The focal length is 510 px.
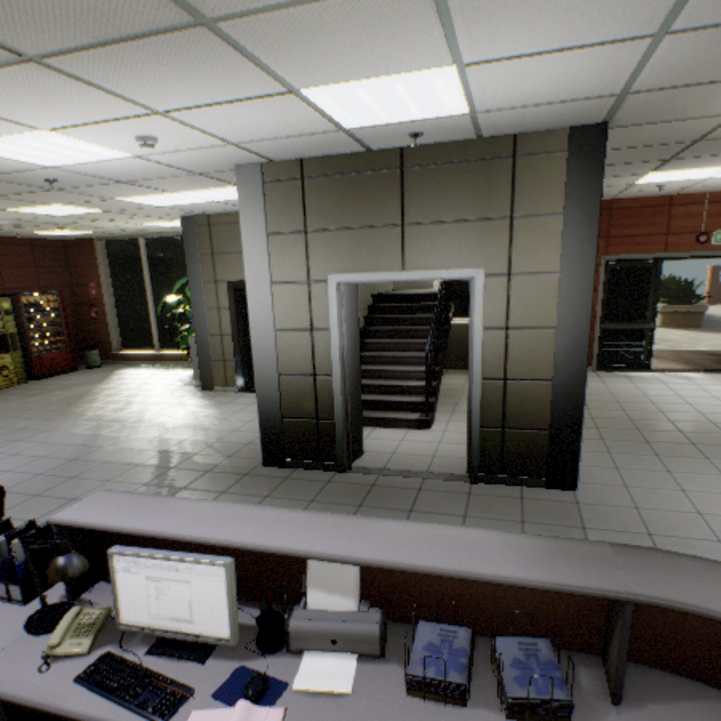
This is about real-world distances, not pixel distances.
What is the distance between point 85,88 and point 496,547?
3.35 metres

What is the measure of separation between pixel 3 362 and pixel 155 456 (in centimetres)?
700

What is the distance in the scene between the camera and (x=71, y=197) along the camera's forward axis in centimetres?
697

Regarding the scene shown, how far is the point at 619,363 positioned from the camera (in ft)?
35.2

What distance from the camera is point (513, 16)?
2.53 meters

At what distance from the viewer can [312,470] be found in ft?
19.0

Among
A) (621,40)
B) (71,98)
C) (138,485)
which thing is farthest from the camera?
(138,485)

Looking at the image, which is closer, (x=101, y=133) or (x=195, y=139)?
(x=101, y=133)

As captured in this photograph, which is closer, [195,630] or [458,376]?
[195,630]

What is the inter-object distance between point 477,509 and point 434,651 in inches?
122

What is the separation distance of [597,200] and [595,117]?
64cm

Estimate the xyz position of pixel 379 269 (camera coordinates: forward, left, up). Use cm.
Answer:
(524, -19, 88)

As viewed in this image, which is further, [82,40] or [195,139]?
[195,139]

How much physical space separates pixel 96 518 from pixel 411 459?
14.1 ft

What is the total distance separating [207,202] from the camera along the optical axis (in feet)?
26.5

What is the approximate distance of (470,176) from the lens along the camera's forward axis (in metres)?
4.87

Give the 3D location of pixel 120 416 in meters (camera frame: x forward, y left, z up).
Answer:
(8.49, 4.05, -0.97)

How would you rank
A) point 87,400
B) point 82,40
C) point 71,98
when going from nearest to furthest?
point 82,40 → point 71,98 → point 87,400

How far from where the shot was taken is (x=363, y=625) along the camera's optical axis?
1.81 metres

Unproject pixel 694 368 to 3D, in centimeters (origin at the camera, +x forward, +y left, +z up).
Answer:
(1049, -673, -22)

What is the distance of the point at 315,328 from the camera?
5531 millimetres

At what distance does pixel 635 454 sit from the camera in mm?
5950

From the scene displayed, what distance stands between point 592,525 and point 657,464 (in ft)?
6.07
